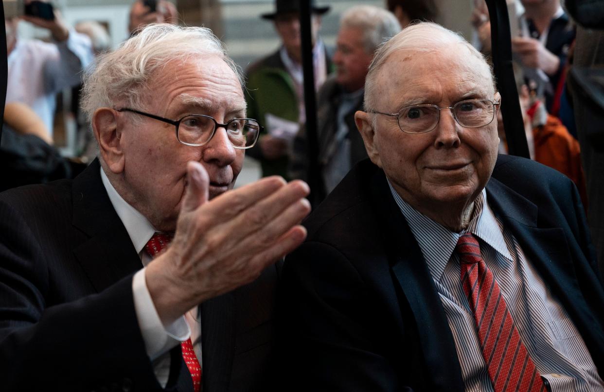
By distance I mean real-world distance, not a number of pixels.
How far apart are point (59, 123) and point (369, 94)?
3246 millimetres

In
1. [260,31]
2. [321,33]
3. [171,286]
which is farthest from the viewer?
[260,31]

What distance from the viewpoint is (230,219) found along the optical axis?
1.43 metres

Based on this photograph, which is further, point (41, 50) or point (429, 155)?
point (41, 50)

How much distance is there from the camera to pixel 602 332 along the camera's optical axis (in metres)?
2.13

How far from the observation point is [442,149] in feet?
6.77

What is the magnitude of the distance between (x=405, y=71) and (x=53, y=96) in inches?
122

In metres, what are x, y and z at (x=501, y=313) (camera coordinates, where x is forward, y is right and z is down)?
(2.04, 0.54, 0.32)

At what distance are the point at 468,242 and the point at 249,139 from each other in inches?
27.9

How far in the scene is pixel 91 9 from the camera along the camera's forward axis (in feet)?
27.2

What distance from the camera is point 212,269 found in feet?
4.83

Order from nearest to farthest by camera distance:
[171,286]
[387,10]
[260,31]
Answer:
[171,286]
[387,10]
[260,31]

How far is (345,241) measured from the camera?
6.63ft

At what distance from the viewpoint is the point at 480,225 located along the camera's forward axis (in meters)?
2.21

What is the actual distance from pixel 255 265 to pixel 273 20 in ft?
13.8

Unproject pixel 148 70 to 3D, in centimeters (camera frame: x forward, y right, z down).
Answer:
(203, -41, -34)

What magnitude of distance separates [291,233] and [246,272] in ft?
0.40

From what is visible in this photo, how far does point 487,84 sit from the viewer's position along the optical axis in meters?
2.13

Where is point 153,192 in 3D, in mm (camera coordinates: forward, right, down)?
(2004, -394, -10)

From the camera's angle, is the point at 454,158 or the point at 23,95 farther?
the point at 23,95

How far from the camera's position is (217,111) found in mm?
2033

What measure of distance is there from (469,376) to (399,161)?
2.00 ft

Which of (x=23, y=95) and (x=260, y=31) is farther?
(x=260, y=31)
